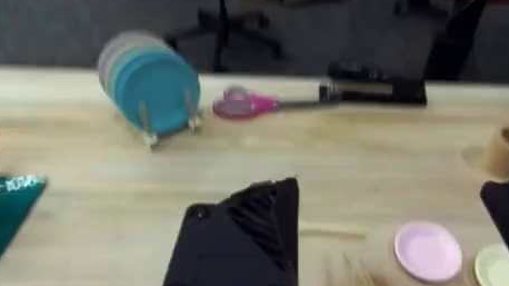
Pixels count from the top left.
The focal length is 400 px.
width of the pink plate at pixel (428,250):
8.0 centimetres
